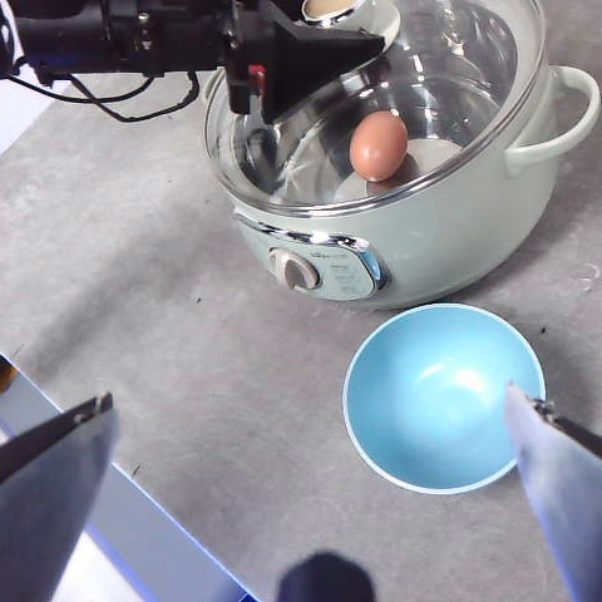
### What is the lateral distance, with direction, from the gripper tips to the egg at pixel x=378, y=147?
right 0.05 m

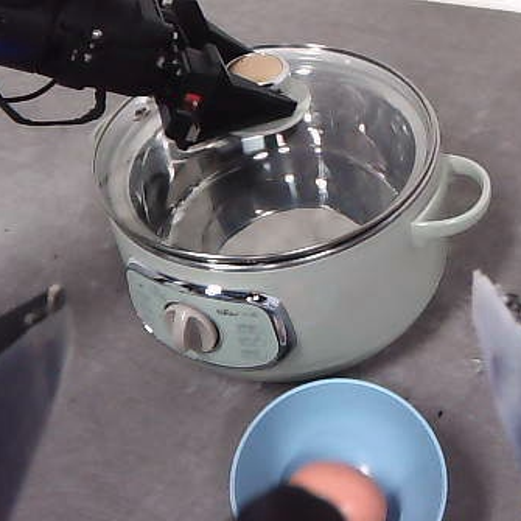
### What is the lateral distance, with direction, from the gripper tips to the bowl at pixel x=353, y=422?
right 0.05 m

